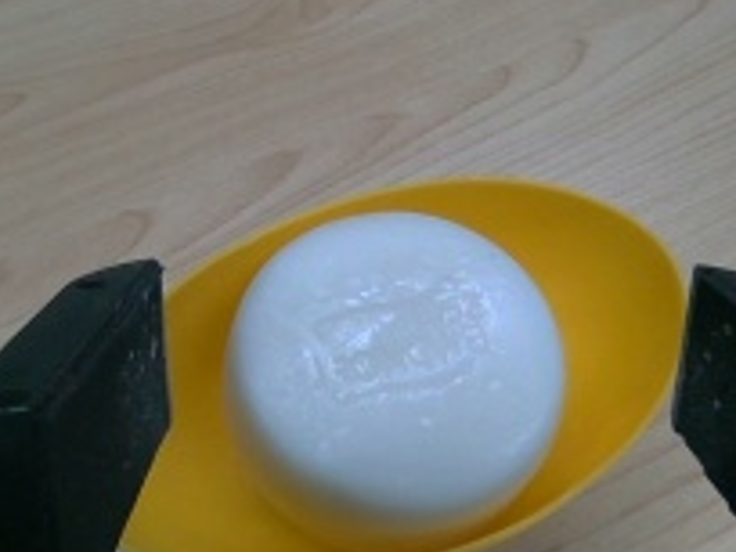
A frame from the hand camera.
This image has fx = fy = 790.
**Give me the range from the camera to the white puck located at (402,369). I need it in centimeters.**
The depth is 14.2 centimeters.

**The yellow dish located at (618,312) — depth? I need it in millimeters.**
Around 174 millimeters.

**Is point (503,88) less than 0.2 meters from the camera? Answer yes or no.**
no

